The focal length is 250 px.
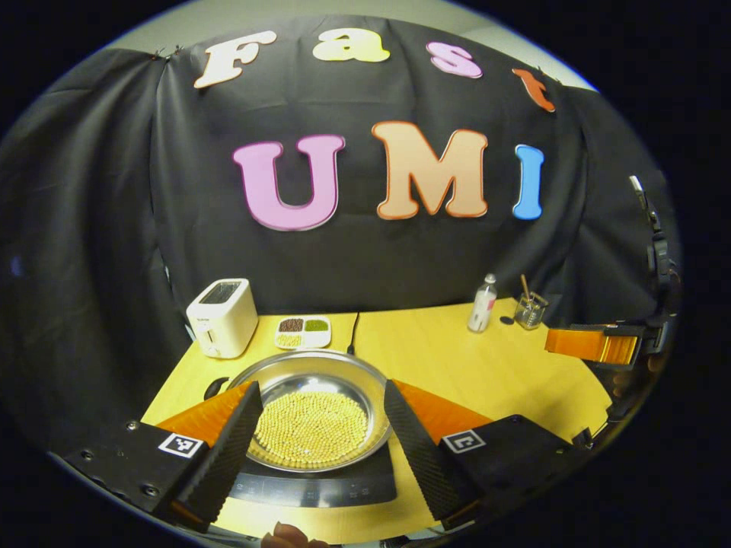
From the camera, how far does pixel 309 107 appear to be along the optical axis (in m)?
0.476

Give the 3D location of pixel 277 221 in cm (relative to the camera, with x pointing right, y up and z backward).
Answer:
(-23.2, 16.2, -61.0)

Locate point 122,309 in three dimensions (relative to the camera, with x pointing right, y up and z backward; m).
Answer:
(-0.663, -0.111, -0.412)

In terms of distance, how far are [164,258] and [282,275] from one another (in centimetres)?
43.0

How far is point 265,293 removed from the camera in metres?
0.702

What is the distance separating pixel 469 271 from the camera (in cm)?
73.8

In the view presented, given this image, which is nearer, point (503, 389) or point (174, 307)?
point (503, 389)

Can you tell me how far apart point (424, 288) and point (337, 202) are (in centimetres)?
39.5

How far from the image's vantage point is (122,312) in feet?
1.347

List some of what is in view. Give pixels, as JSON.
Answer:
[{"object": "induction cooktop", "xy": [319, 483]}]

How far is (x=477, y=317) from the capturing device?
62.9 centimetres

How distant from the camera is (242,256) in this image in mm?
644

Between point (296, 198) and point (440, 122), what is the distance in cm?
46.6

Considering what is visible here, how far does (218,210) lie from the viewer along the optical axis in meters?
0.575

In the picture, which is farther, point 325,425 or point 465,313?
point 465,313

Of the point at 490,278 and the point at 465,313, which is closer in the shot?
the point at 490,278

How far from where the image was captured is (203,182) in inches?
20.90

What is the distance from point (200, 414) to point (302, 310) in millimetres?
681
